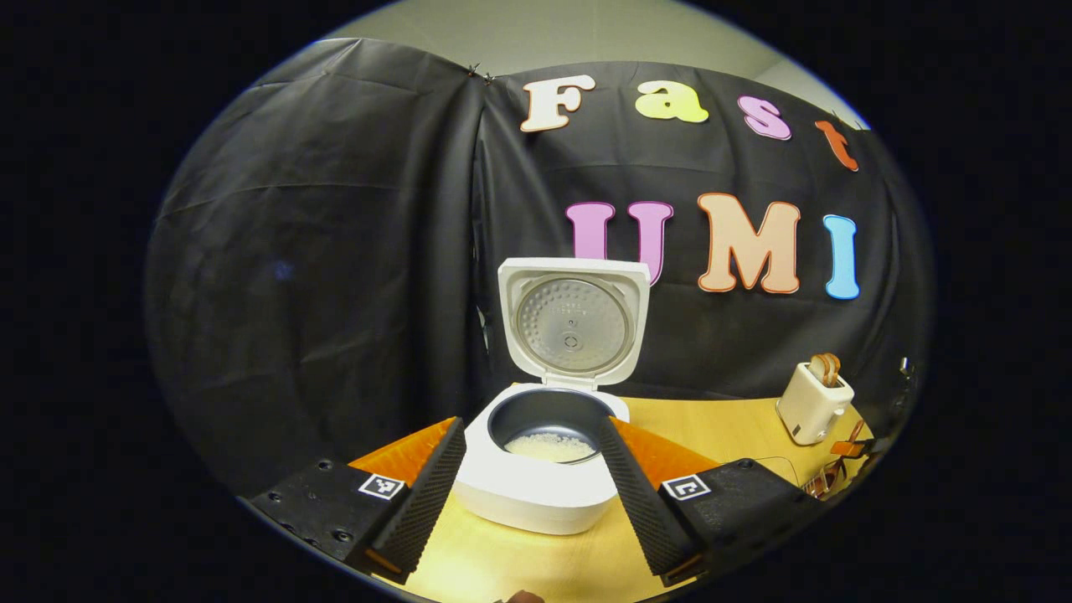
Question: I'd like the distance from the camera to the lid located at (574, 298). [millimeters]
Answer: Estimated at 387 millimeters.

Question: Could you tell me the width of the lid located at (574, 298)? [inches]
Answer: Roughly 8.7 inches.

